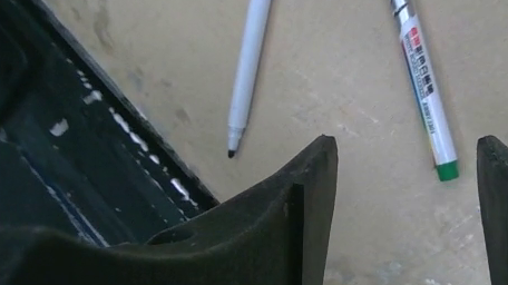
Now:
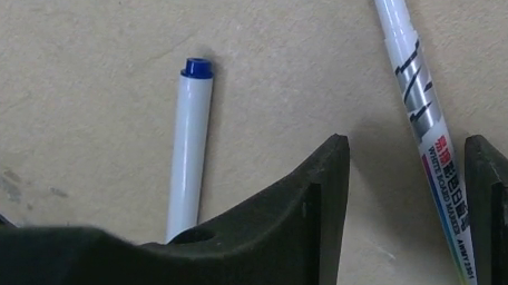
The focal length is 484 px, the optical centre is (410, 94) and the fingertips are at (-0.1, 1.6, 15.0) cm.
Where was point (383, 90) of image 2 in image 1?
[380, 3]
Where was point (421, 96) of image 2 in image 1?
out of view
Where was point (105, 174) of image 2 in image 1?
[196, 69]
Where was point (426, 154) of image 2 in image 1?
[403, 40]
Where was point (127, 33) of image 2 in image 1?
out of view
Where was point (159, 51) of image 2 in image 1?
out of view
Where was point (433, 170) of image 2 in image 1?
[407, 51]
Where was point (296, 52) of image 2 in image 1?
out of view
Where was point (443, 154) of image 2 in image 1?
[415, 39]
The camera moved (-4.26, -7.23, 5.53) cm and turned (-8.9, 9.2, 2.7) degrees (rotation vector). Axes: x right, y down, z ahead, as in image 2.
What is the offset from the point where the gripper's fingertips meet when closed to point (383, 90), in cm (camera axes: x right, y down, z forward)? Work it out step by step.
Same point in image 1: (380, 3)
Lens distortion: small
Corrected for the turn = (380, 3) rotated by (8.9, -9.2, -2.7) degrees = (291, -78)
Shift in y = -78 − 90 = -168 px
Pixels from centre = -78 − 94 = -172 px
Depth = (focal length × move down − pixels from centre × move ahead) / shift = (484 × (-7.23) − (-172) × 5.53) / (-168) = (-3499.32 − (-951.16)) / (-168) = -2548.16 / (-168) = 15.2 cm
Right of the camera = (x − centre x) × depth / focal length = (383 − 410) × 15.2 / 484 = -0.8 cm
Down from the camera = (y − centre y) × depth / focal length = (90 − 94) × 15.2 / 484 = -0.1 cm
Offset = (right, down, depth) − fingertips = (-0.8, -0.1, 15.2) − (-0.1, 1.6, 15.0) = (-0.7, -1.7, 0.2) cm
Would closing now pinch that exact spot? maybe
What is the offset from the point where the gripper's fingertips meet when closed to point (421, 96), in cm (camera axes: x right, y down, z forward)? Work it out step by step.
Same point in image 1: out of view, so can't triangulate
Depth by eye ≈ 14.3 cm
Right of the camera = (x − centre x) × depth / focal length = (421 − 410) × 14.3 / 484 = 0.3 cm
Down from the camera = (y − centre y) × depth / focal length = (96 − 94) × 14.3 / 484 = 0.1 cm
Offset = (right, down, depth) − fingertips = (0.3, 0.1, 14.3) − (-0.1, 1.6, 15.0) = (0.4, -1.5, -0.7) cm
Would closing now pinch that exact spot? maybe
